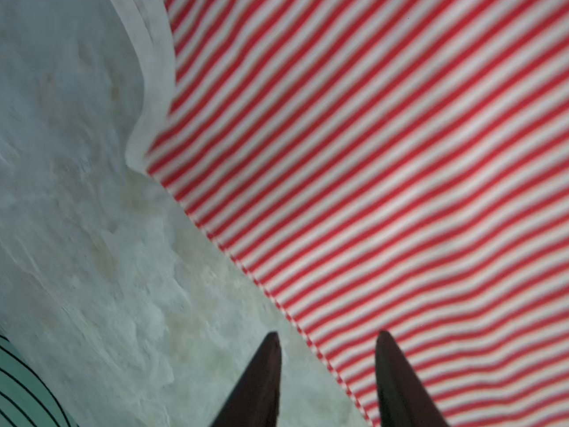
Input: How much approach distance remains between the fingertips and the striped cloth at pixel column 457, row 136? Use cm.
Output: Approximately 6.1 cm
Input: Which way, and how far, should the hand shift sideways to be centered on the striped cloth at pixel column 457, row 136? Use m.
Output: 0.058 m right
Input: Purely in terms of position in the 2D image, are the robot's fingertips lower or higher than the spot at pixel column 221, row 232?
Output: Lower
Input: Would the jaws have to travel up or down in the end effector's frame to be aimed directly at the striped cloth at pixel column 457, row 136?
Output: Up
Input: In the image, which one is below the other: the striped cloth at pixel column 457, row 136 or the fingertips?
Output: The fingertips
